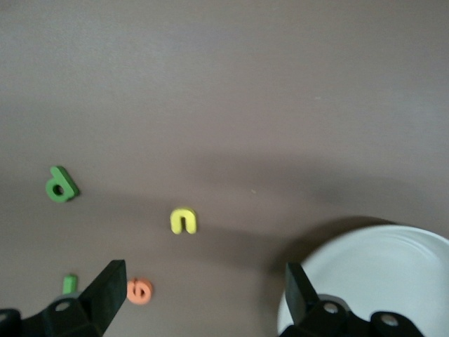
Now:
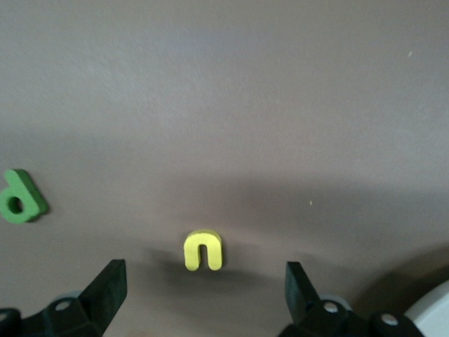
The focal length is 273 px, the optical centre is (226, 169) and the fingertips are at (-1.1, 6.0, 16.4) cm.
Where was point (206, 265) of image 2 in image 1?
[186, 231]
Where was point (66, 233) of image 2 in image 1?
[91, 208]
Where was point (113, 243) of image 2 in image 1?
[123, 215]
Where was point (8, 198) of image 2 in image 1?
[53, 185]
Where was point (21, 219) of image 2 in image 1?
[62, 199]
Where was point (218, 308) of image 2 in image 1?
[194, 257]
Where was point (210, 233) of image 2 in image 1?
[187, 209]
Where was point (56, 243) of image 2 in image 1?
[85, 215]
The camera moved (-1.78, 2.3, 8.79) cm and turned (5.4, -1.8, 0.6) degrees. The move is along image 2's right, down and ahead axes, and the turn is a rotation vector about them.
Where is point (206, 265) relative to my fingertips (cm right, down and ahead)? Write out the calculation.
Same point in image 1: (186, 231)
Lens distortion: small, but there's too little parallax to triangulate reliably
Depth ≈ 17.8 cm
Right of the camera = (x - centre x) * depth / focal length = (206 - 226) * 17.8 / 273 = -1.3 cm
Down from the camera = (y - centre y) * depth / focal length = (265 - 169) * 17.8 / 273 = 6.3 cm
Offset = (right, down, depth) - fingertips = (-1.3, 6.3, 17.8) - (-1.1, 6.0, 16.4) = (-0.2, 0.3, 1.4) cm
Would closing now pinch that exact spot? maybe
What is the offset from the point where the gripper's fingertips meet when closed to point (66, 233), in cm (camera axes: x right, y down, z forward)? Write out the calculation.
Same point in image 1: (91, 208)
Lens distortion: small
With the camera's turn undone = (91, 208) rotated by (-5.4, 1.8, -0.6) degrees = (100, 235)
Parallax in x = 100 - 66 = 34 px
Pixels from centre = 100 - 226 = -126 px
Depth = (focal length * move right - pixels from centre * move ahead) / parallax = (273 * (-1.78) - (-126) * 8.79) / 34 = (-485.94 - (-1107.54)) / 34 = 621.6 / 34 = 18.3 cm
Right of the camera = (x - centre x) * depth / focal length = (66 - 226) * 18.3 / 273 = -10.7 cm
Down from the camera = (y - centre y) * depth / focal length = (233 - 169) * 18.3 / 273 = 4.3 cm
Offset = (right, down, depth) - fingertips = (-10.7, 4.3, 18.3) - (-1.1, 6.0, 16.4) = (-9.6, -1.7, 1.9) cm
Would closing now pinch that exact spot? no
